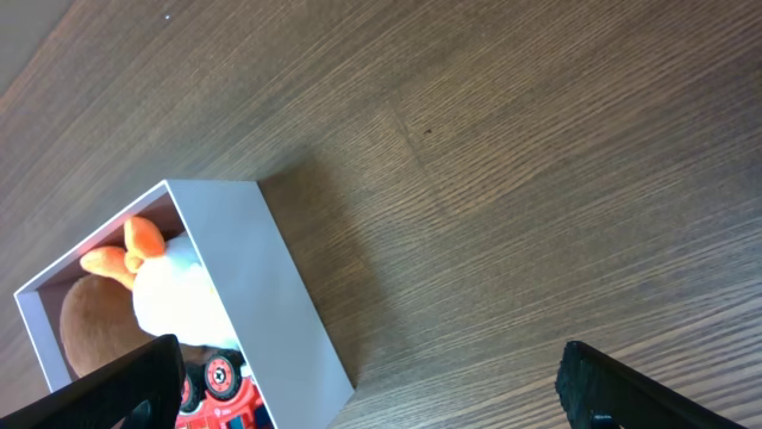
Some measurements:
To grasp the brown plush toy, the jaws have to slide left.
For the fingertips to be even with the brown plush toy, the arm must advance 0.151 m.
